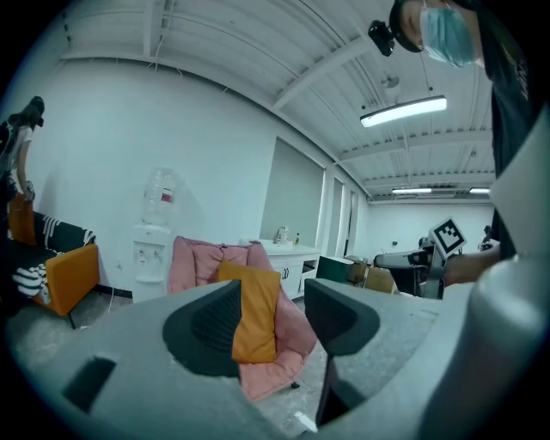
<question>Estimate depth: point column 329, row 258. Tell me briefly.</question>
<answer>I'd say 6.2 ft.</answer>
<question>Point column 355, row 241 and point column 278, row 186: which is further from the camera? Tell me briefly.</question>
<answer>point column 355, row 241</answer>
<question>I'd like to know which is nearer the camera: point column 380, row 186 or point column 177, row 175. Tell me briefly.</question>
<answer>That's point column 177, row 175.</answer>
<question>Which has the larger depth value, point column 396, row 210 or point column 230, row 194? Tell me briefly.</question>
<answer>Point column 396, row 210 is deeper.</answer>
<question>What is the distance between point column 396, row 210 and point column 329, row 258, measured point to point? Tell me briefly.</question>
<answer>I get 14.0 ft.</answer>
